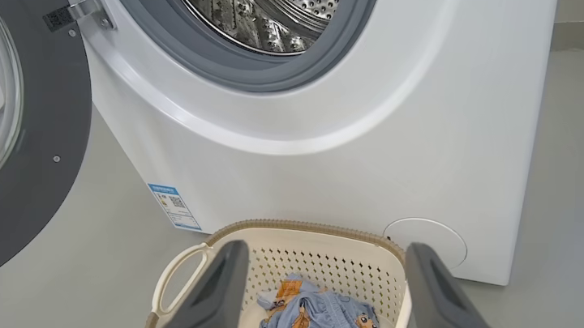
1. How far is point (x=130, y=283) from where the picture was taken?
0.685m from the camera.
2. How far is point (x=67, y=74) from where the picture was taken?
0.470m from the camera.
3. How far is point (x=69, y=274) from where the picture was taken?
0.744m from the camera.
4. How far is point (x=276, y=215) from where the picture was taken?
0.588m from the camera.
5. How far is point (x=108, y=291) from where the picture was taken?
0.686m from the camera.
6. How far is point (x=25, y=300) from where the picture was taken?
0.721m from the camera.
